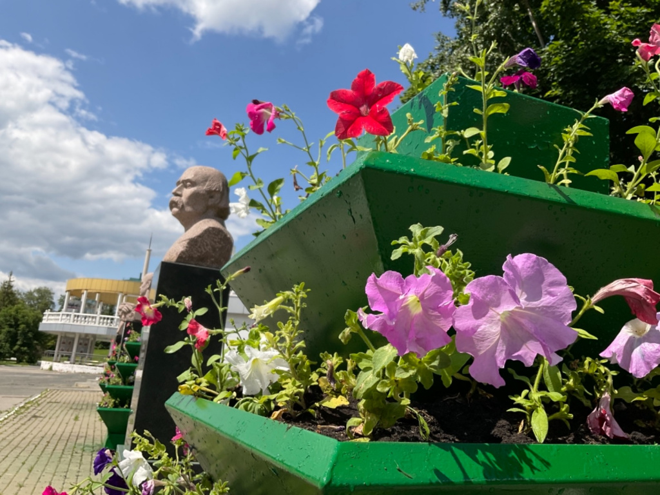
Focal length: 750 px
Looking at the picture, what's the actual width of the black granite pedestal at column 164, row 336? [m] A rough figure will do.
0.5 m
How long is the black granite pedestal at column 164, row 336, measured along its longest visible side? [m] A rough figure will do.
1.2 m
